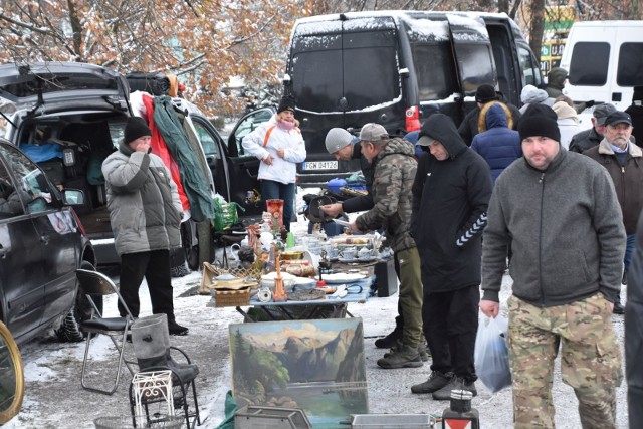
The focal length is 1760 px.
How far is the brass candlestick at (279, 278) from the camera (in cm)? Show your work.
Edge pixels: (277, 247), (277, 301)
Real size: about 33.4 cm
Size in pixels = 301 - 247 = 54 px
Distance from the camera = focal length * real size / size in pixels = 1760 * 33.4 / 54 = 1088.6 cm
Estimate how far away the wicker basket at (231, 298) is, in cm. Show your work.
Edge pixels: (213, 297), (254, 294)
Real size: about 26.4 cm
Size in pixels = sqrt((254 - 213)^2 + (297 - 294)^2) = 41 px
Distance from the camera = focal length * real size / size in pixels = 1760 * 26.4 / 41 = 1133.3 cm
